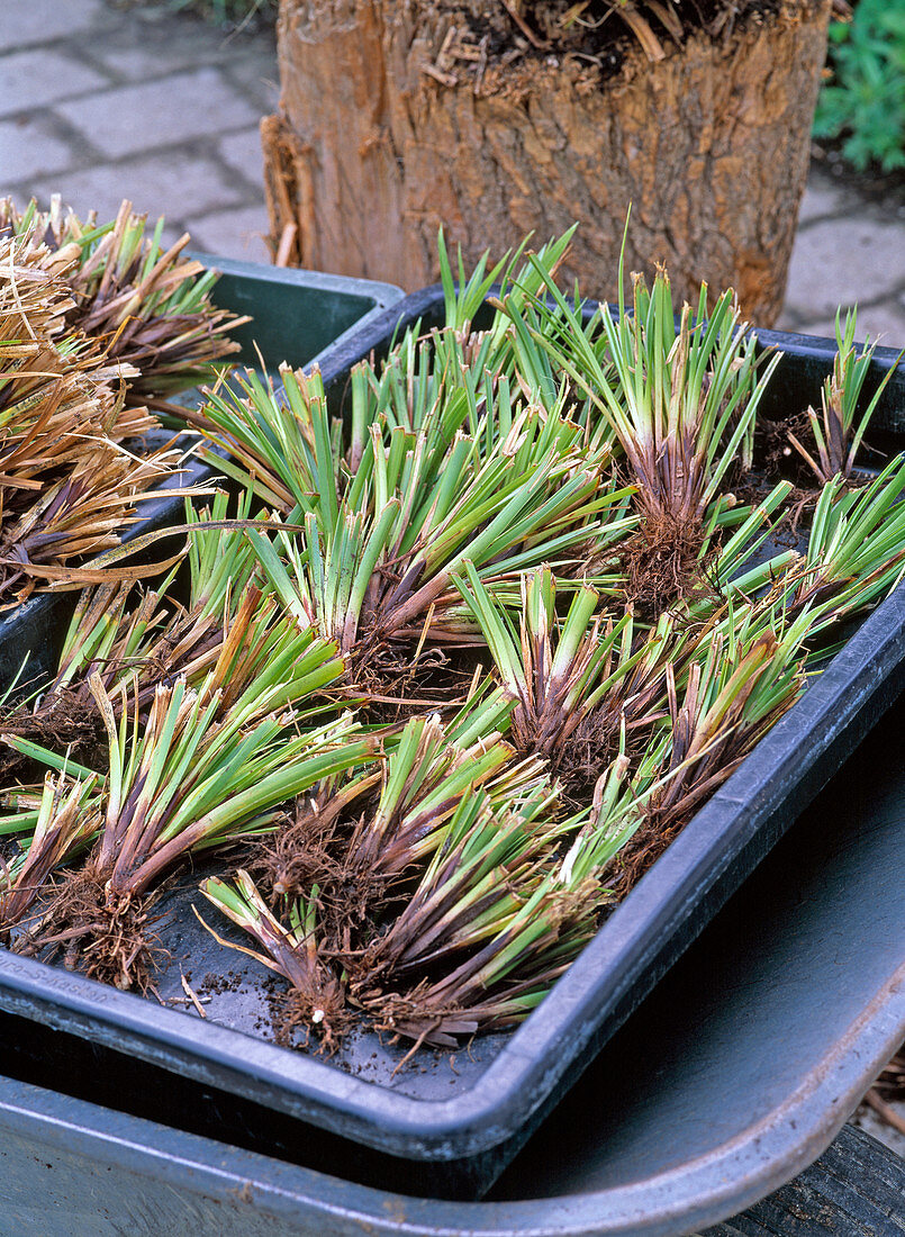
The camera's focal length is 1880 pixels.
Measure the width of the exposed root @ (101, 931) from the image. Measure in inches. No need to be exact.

around 2 in

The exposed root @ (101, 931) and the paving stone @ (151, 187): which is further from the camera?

the paving stone

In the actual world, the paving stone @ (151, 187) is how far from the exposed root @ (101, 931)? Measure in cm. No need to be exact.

around 118 cm

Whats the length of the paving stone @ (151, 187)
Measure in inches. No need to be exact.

around 8 in

